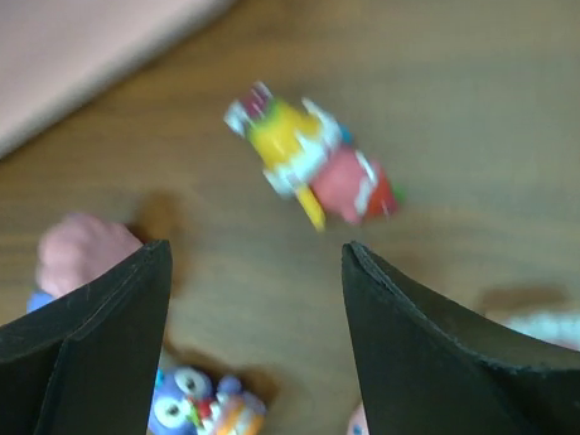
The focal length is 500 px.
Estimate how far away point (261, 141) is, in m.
0.217
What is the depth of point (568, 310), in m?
0.212
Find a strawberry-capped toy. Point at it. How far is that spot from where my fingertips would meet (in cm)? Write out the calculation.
Where the fingertips would meet: at (253, 250), depth ≈ 14.9 cm
Strawberry-capped toy: at (312, 160), depth ≈ 21.3 cm
Forward = object depth − fingertip depth = 21.3 − 14.9 = 6.4 cm
Right of the fingertips ≈ 2.4 cm
Down from the fingertips ≈ -3.1 cm
Straight-line distance = √(forward² + right² + down²) = √(6.4² + 2.4² + (-3.1)²) = 7.5 cm
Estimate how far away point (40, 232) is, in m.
0.296
